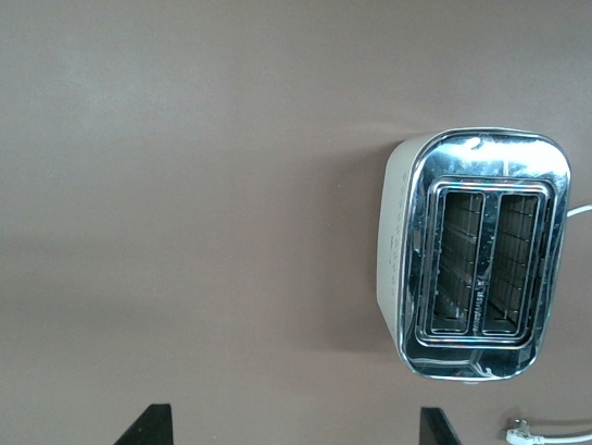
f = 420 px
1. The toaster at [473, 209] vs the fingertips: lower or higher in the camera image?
Higher.
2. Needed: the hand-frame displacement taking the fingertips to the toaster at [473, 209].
Right by 152 mm, then up by 83 mm, then forward by 246 mm.
